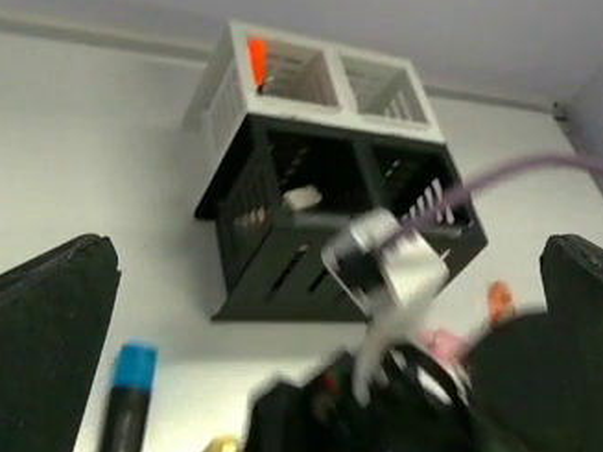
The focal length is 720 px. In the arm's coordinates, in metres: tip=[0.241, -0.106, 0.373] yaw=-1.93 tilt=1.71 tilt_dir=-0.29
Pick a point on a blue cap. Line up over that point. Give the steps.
Blue cap: pixel (135, 366)
Where the gripper would land: below the image
Error right in the image ≈ 0.011 m
Error up in the image ≈ 0.173 m
Image right, in the arm's axes = (cos(yaw), sin(yaw)) = (cos(-1.93), sin(-1.93)) = (-0.352, -0.936)
Image up, in the arm's axes = (-sin(yaw), cos(yaw)) = (0.936, -0.352)
Move = error right × image right + error up × image up = 0.011 × (-0.352, -0.936) + 0.173 × (0.936, -0.352) = (0.158, -0.071) m
Goal = tip + move = (0.241, -0.106) + (0.158, -0.071) = (0.399, -0.177) m
Length of the move = √(0.158² + (-0.071)²) = 0.173 m
Lined up before moving (within 0.02 m)? 0.173 ≥ 0.02, so no
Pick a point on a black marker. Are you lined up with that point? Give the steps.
Black marker: pixel (122, 434)
Where the gripper would land: below the image
Error right in the image ≈ 0.014 m
Error up in the image ≈ 0.126 m
Image right, in the arm's axes = (cos(yaw), sin(yaw)) = (cos(-1.93), sin(-1.93)) = (-0.352, -0.936)
Image up, in the arm's axes = (-sin(yaw), cos(yaw)) = (0.936, -0.352)
Move = error right × image right + error up × image up = 0.014 × (-0.352, -0.936) + 0.126 × (0.936, -0.352) = (0.113, -0.057) m
Goal = tip + move = (0.241, -0.106) + (0.113, -0.057) = (0.354, -0.163) m
Length of the move = √(0.113² + (-0.057)²) = 0.127 m
Lined up (within 0.02 m)? 0.127 ≥ 0.02, so no
